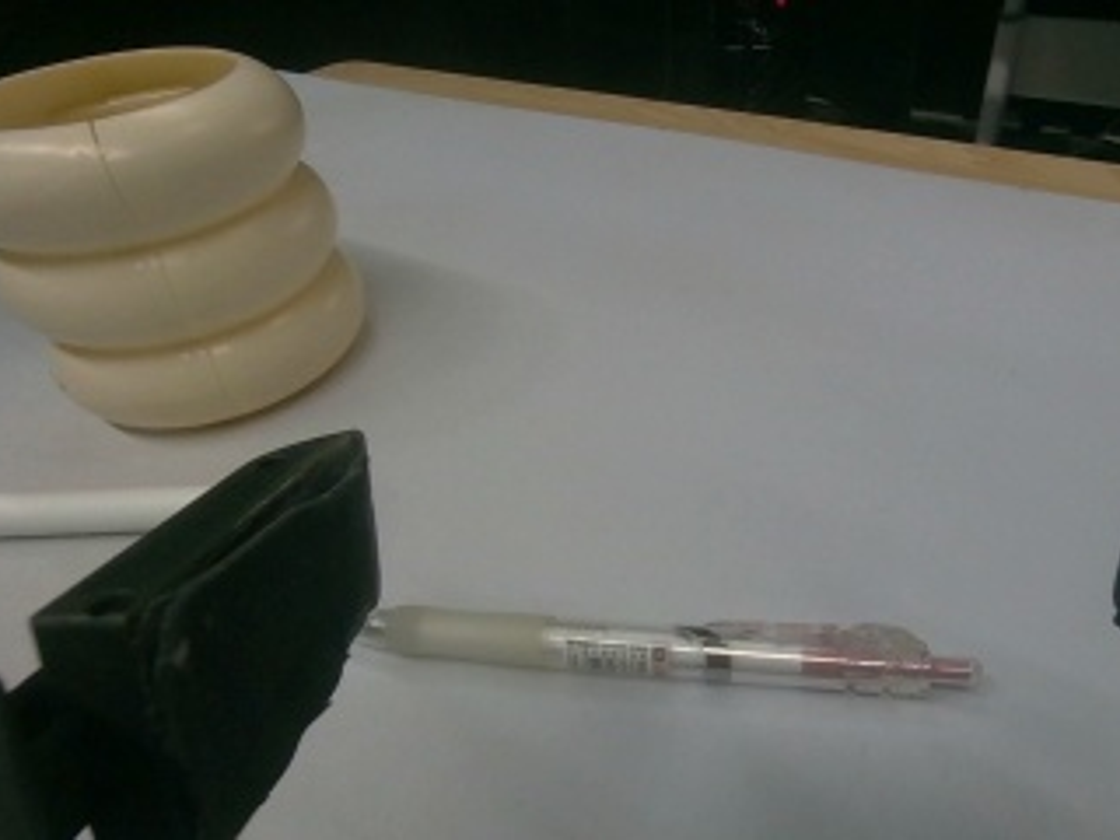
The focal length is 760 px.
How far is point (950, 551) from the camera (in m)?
0.20
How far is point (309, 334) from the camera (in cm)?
25.5
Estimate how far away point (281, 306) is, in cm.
24.6
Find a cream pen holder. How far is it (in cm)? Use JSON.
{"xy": [120, 169], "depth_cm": 19.8}
